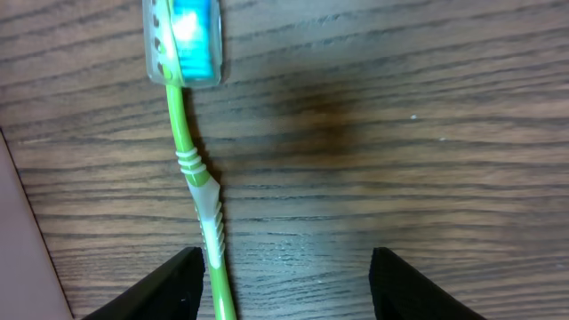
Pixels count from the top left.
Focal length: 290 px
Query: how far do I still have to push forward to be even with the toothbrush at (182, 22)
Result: Around 0.031 meters forward.
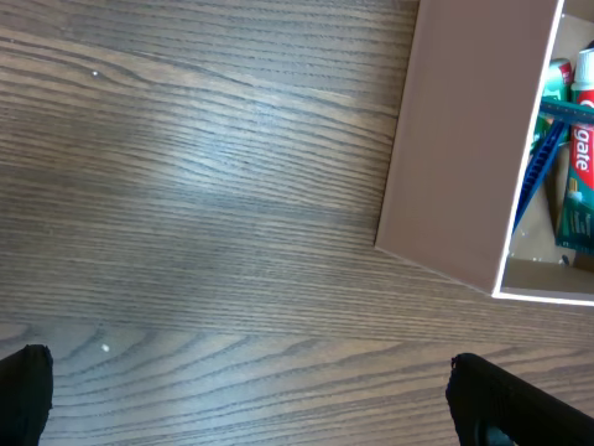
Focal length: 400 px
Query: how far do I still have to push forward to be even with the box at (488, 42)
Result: Around 0.148 meters forward.
